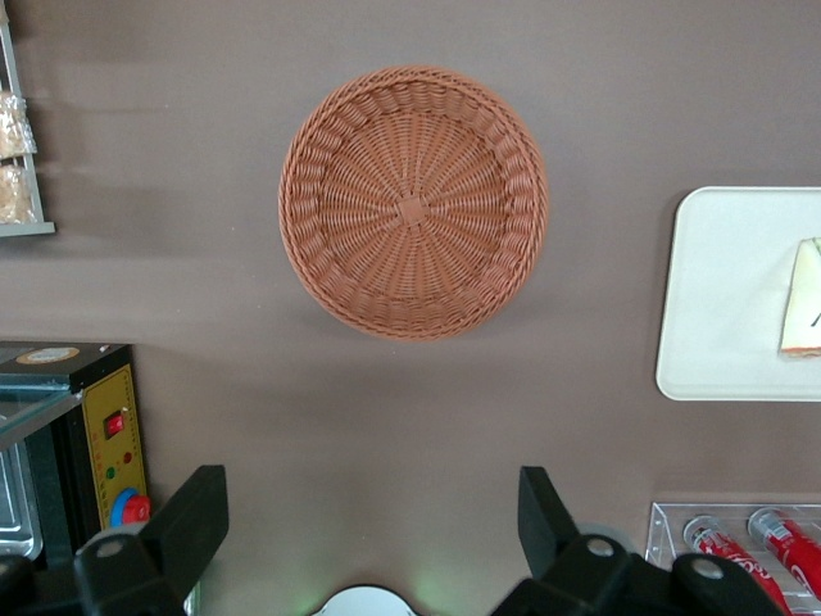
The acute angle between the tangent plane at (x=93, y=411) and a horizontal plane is 90°.
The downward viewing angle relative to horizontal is 77°.
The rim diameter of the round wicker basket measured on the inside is 0.28m.
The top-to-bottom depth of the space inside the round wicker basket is 0.05m.
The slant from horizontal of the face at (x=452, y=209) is 0°.
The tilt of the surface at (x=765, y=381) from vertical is 90°.
